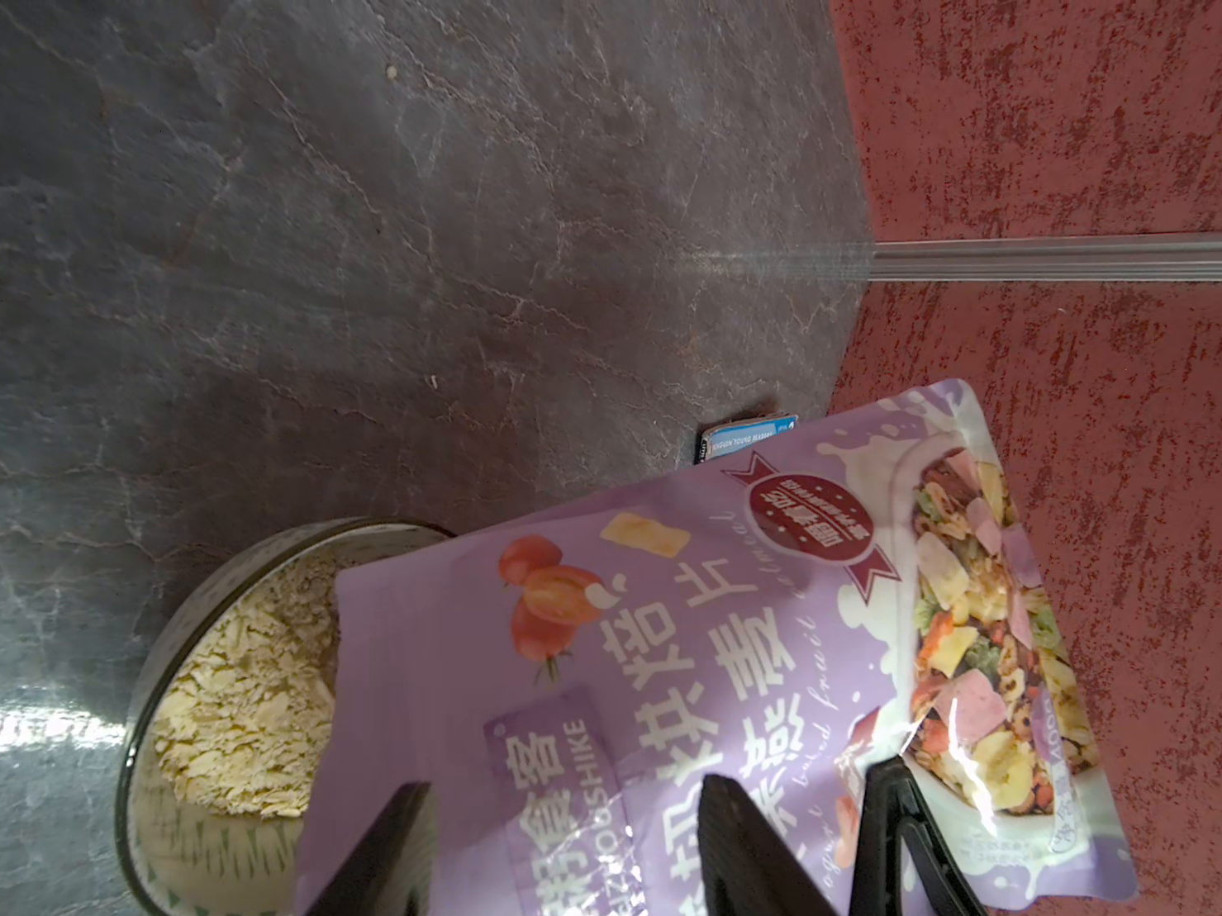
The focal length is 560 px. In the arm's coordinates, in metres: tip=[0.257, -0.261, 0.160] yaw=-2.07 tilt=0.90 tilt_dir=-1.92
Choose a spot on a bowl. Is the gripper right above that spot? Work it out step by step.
Bowl: at (207, 865)
Going straight down, the gripper lands at: (275, 598)
Gap right in the picture ≈ -0.032 m
Gap up in the picture ≈ -0.063 m
Picture right, in the arm's axes = (cos(yaw), sin(yaw)) = (cos(-2.07), sin(-2.07)) = (-0.479, -0.878)
Picture up, in the arm's axes = (-sin(yaw), cos(yaw)) = (0.878, -0.479)
Move = gap right · picture right + gap up · picture up = -0.032 · (-0.479, -0.878) + (-0.063) · (0.878, -0.479) = (-0.040, 0.058) m
Target = tip + move = (0.257, -0.261) + (-0.040, 0.058) = (0.217, -0.203) m
Length of the move = √((-0.040)² + 0.058²) = 0.070 m
Lined up (within 0.02 m)? 0.070 ≥ 0.02, so no
